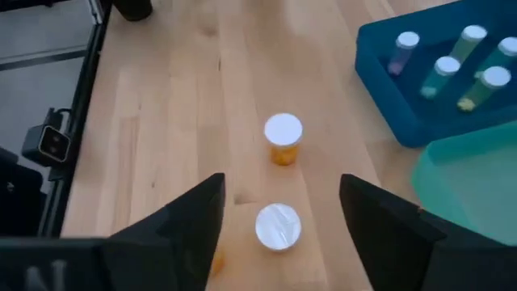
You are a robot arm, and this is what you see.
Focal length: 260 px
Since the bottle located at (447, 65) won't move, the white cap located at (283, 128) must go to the right in the image to meet it.
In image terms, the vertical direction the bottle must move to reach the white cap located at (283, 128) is down.
